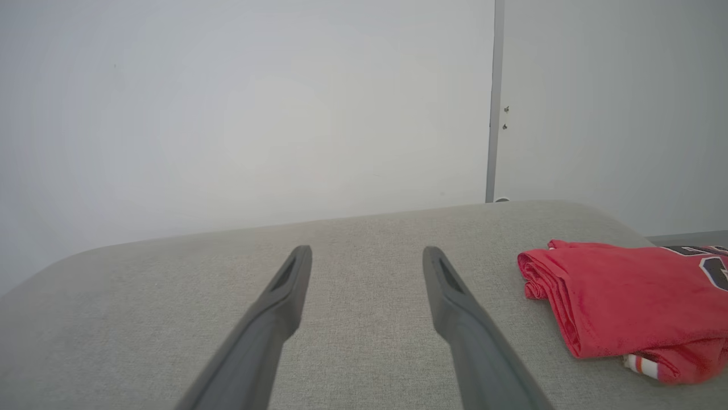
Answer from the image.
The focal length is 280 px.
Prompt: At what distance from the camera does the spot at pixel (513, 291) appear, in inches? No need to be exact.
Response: 11 inches

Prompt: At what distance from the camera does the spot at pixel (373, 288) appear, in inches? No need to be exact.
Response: 13 inches

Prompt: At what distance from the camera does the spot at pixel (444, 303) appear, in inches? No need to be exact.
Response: 3 inches

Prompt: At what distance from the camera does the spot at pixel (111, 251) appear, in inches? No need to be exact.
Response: 21 inches

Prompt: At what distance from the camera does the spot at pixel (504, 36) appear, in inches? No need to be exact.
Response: 22 inches

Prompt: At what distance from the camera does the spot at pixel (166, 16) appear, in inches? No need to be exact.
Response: 20 inches

